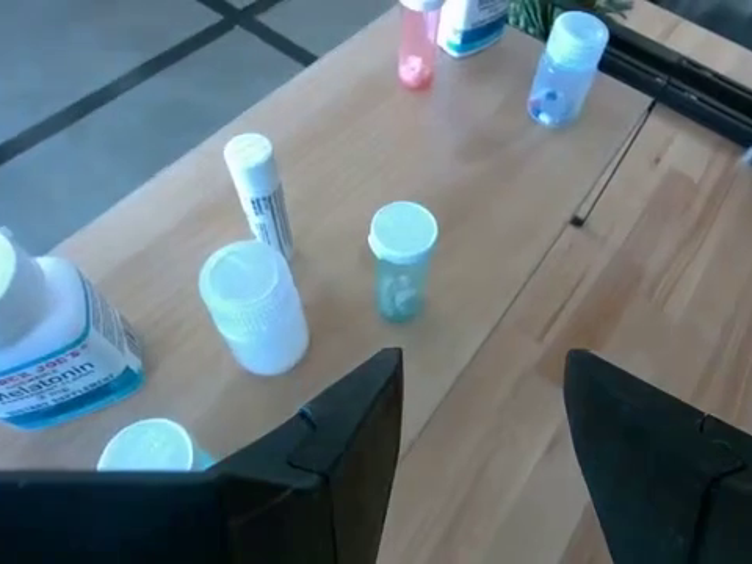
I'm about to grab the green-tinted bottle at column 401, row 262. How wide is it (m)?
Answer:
0.022m
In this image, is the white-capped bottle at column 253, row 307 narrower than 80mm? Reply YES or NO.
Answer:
YES
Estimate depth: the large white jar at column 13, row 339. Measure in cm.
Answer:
15.7cm
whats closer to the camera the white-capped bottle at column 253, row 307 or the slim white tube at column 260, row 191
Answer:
the white-capped bottle
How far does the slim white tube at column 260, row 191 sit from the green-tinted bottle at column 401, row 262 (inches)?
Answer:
2.6in
